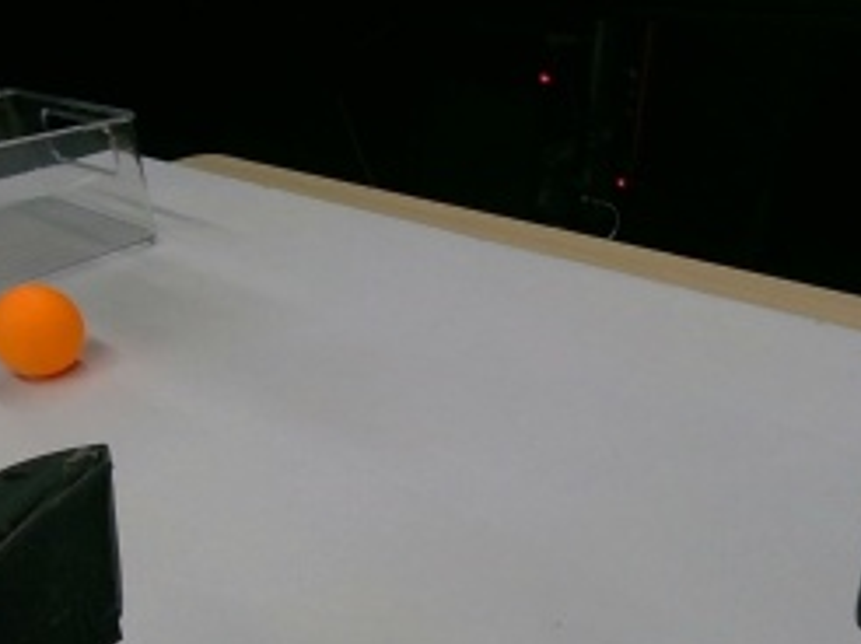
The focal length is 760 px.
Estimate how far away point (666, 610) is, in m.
0.222
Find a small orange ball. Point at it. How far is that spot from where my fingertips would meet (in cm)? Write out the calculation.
Where the fingertips would meet: pixel (472, 456), depth ≈ 11.2 cm
Small orange ball: pixel (33, 316), depth ≈ 32.4 cm
Ahead = object depth - fingertip depth = 32.4 - 11.2 = 21.2 cm
Right of the fingertips ≈ -17.1 cm
Down from the fingertips ≈ -4.7 cm
Total distance = √(ahead² + right² + down²) = √(21.2² + (-17.1)² + (-4.7)²) = 27.6 cm
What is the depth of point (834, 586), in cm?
22.9
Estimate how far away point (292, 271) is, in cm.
44.4
